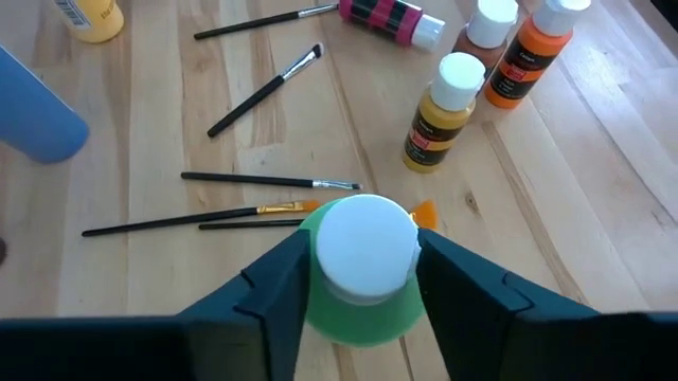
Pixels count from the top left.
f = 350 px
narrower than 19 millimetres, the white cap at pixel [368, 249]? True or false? False
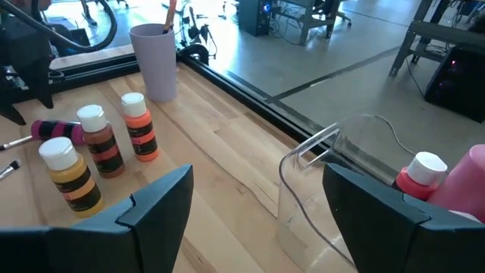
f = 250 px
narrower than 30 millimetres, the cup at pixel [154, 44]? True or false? False
